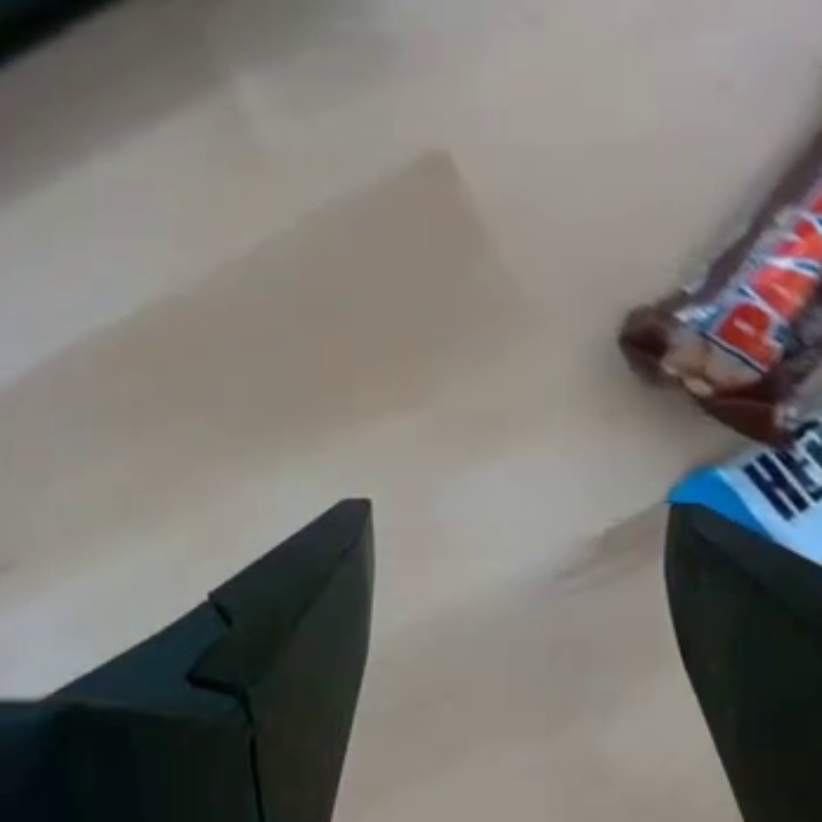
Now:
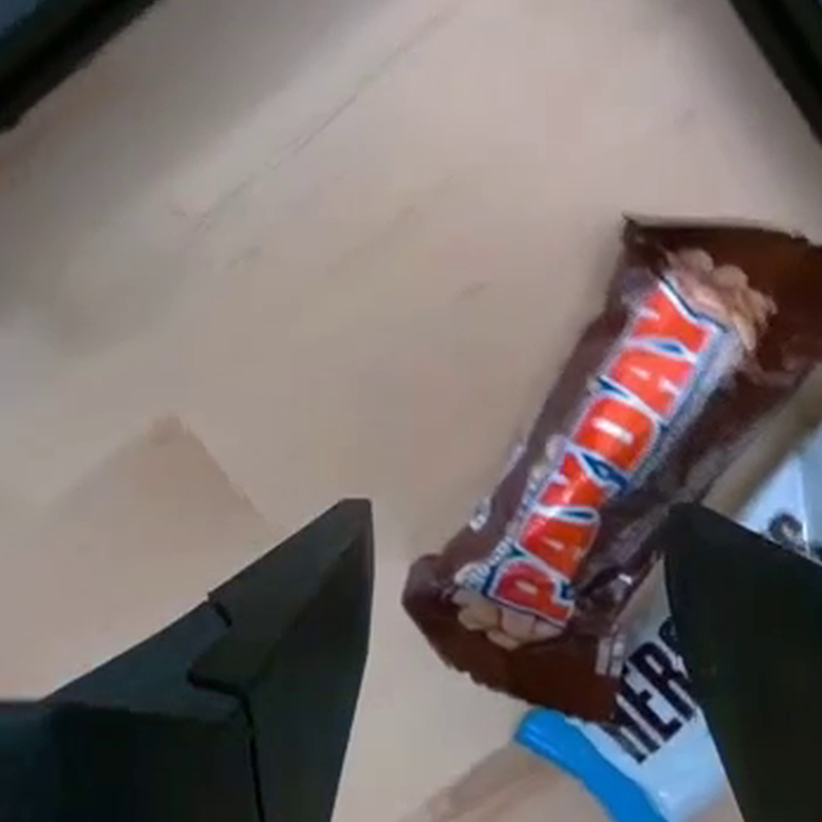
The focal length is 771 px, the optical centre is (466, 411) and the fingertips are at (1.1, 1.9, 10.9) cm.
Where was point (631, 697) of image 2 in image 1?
[790, 464]
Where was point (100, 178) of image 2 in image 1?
out of view
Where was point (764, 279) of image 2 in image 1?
out of view
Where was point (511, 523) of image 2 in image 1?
[736, 274]
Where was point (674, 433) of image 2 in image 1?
out of view
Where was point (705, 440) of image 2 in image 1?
out of view
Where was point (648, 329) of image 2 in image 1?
out of view
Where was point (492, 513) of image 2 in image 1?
[711, 275]
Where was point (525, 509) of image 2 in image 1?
[754, 261]
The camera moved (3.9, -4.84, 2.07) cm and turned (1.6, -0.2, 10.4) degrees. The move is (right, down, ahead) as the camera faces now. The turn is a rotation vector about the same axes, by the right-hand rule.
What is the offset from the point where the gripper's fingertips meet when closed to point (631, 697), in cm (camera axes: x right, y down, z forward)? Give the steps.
Same point in image 1: (790, 464)
Lens distortion: small
Without the rotation = (790, 464) rotated by (-1.6, 0.2, -10.4) degrees = (800, 426)
Disparity in y = 426 − 697 = -271 px
Pixels from centre = 426 − 411 = 15 px
Depth = (focal length × move down − pixels from centre × move ahead) ÷ disparity = (771 × (-4.84) − 15 × 2.07) ÷ (-271) = (-3731.64 − 31.05) ÷ (-271) = -3762.69 ÷ (-271) = 13.9 cm
Right of the camera = (x − centre x) × depth ÷ focal length = (631 − 466) × 13.9 ÷ 771 = 3.0 cm
Down from the camera = (y − centre y) × depth ÷ focal length = (697 − 411) × 13.9 ÷ 771 = 5.2 cm
From the fingertips = (right, down, depth) − fingertips = (3.0, 5.2, 13.9) − (1.1, 1.9, 10.9) = (1.9, 3.3, 3.0) cm
Between the fingers? no
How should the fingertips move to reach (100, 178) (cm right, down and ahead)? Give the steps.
Same point in image 1: out of view, so can't triangulate
Depth ≈ 12.8 cm
Right of the camera = (x − centre x) × depth ÷ focal length = (100 − 466) × 12.8 ÷ 771 = -6.1 cm
Down from the camera = (y − centre y) × depth ÷ focal length = (178 − 411) × 12.8 ÷ 771 = -3.9 cm
From the fingertips = (right, down, depth) − fingertips = (-6.1, -3.9, 12.8) − (1.1, 1.9, 10.9) = (-7.2, -5.8, 1.9) cm
Between the fingers? no
